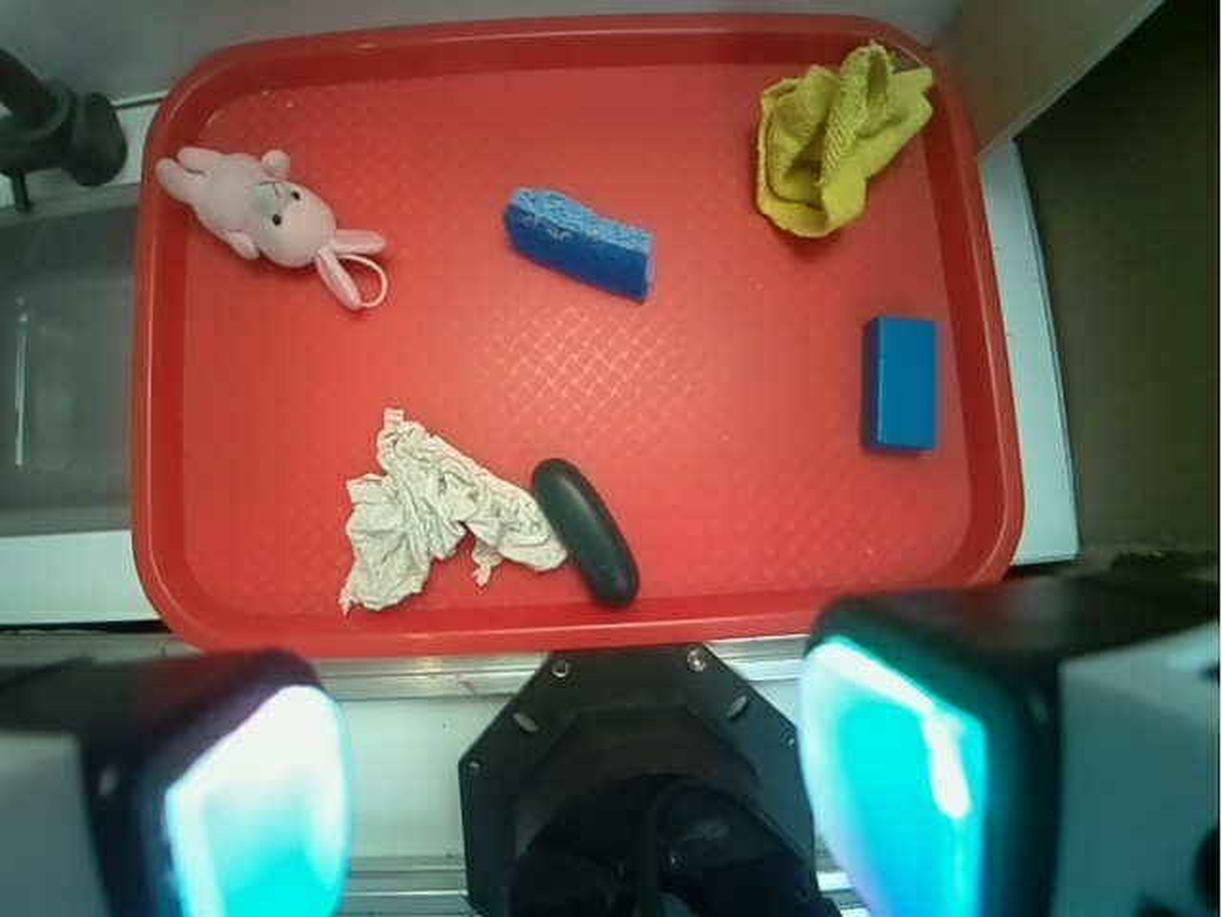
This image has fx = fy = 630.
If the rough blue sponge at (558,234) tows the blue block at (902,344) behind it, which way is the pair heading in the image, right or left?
Left
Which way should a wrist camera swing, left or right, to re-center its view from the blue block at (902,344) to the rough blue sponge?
Left
